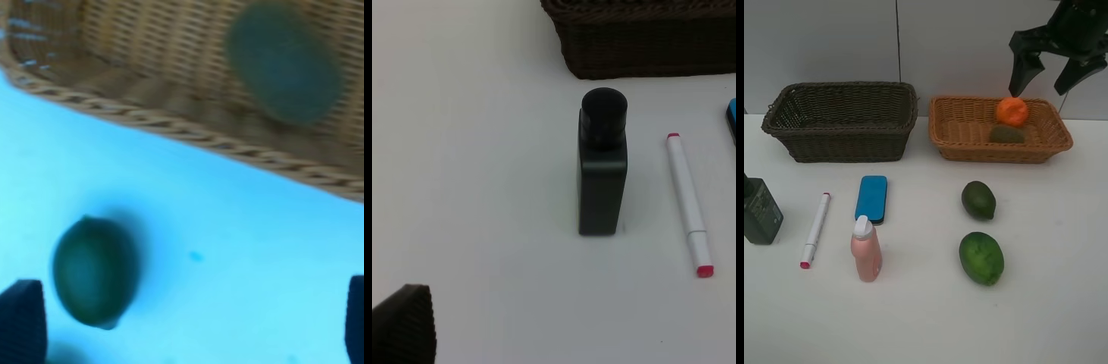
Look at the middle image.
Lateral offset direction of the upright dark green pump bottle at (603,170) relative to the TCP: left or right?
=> right
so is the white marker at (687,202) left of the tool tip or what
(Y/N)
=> N
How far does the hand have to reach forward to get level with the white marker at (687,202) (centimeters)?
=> 27.9 cm
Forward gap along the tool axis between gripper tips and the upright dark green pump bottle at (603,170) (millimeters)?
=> 207 mm
